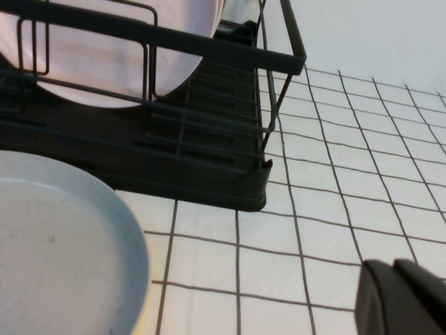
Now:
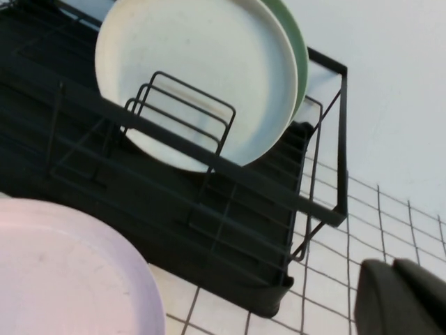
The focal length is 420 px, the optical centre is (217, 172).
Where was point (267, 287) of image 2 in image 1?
[247, 175]
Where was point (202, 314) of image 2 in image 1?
[186, 223]
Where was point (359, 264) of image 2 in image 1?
[338, 143]
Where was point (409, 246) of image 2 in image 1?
[384, 117]
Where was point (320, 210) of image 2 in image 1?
[279, 60]
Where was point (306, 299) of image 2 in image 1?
[292, 186]
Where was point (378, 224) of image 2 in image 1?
[348, 104]
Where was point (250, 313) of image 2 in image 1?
[237, 211]
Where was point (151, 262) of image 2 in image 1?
[117, 188]
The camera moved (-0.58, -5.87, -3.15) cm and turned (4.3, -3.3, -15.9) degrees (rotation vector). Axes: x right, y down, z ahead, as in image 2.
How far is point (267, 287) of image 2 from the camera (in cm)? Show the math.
Same point in image 1: (247, 175)
Lens distortion: small
Corrected for the turn = (247, 175) rotated by (-4.3, 3.3, 15.9) degrees = (265, 218)
Disparity in y = 218 - 287 = -69 px
Pixels from centre = 218 - 172 = 46 px
Depth = (focal length × move down - pixels from centre × move ahead) / disparity = (420 × (-5.87) - 46 × (-3.15)) / (-69) = (-2465.4 - (-144.9)) / (-69) = -2320.5 / (-69) = 33.6 cm
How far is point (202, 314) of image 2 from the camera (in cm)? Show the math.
Same point in image 1: (186, 223)
Lens distortion: small
Corrected for the turn = (186, 223) rotated by (-4.3, 3.3, 15.9) degrees = (192, 247)
Disparity in y = 247 - 314 = -67 px
Pixels from centre = 247 - 172 = 75 px
Depth = (focal length × move down - pixels from centre × move ahead) / disparity = (420 × (-5.87) - 75 × (-3.15)) / (-67) = (-2465.4 - (-236.25)) / (-67) = -2229.15 / (-67) = 33.3 cm
